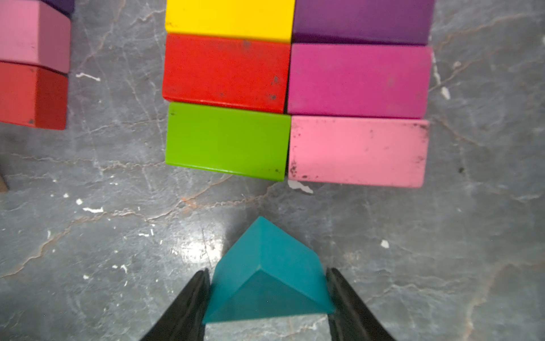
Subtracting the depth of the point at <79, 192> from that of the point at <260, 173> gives -1 in.
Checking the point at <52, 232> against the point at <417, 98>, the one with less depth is the point at <417, 98>.
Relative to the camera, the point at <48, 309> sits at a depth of 5 in.
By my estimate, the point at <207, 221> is 4 in from the camera.
